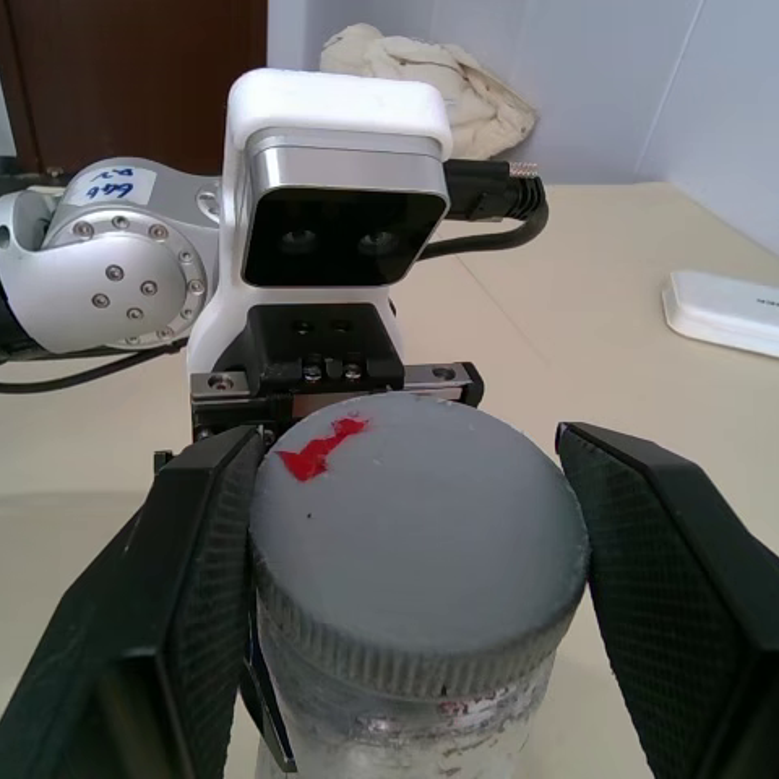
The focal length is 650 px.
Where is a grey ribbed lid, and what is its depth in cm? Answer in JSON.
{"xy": [414, 537], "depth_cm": 8.6}
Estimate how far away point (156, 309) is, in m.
0.23
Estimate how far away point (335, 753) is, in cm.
9.4
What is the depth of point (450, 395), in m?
0.17
